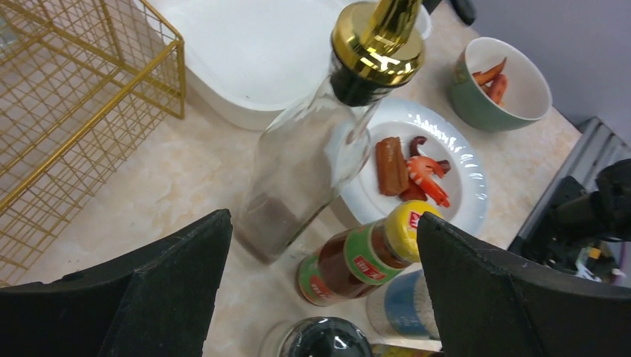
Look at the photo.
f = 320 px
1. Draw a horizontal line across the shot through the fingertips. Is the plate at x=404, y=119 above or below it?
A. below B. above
B
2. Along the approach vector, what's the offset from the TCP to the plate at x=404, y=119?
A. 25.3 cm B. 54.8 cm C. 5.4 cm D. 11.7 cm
A
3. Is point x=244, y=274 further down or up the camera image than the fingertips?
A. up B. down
B
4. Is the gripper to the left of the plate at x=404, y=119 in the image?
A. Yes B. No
A
